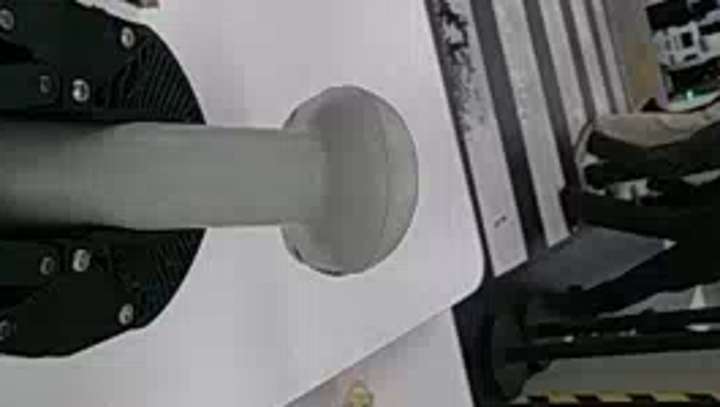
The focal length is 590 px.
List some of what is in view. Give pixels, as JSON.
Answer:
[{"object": "scanner", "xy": [349, 180]}]

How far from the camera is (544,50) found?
3697mm

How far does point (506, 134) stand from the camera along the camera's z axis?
9.404ft

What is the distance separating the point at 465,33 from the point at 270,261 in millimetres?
2511

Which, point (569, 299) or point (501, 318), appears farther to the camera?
point (569, 299)

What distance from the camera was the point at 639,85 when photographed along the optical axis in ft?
21.050

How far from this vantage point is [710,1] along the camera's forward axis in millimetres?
8297

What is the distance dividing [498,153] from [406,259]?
2.345m

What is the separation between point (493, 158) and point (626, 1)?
16.588ft

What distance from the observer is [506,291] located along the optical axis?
2517mm

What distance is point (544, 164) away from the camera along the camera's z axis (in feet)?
10.685

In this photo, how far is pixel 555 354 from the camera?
217.0cm

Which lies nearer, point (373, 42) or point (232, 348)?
point (232, 348)

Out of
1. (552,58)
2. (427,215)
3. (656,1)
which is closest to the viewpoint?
(427,215)

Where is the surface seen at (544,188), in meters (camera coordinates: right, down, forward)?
(1.006, -0.083, 3.174)

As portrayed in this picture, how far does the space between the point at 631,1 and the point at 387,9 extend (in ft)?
24.237

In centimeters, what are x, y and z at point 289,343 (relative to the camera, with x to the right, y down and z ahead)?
(-4.2, 8.5, 36.5)

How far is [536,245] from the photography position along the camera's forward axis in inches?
114.42
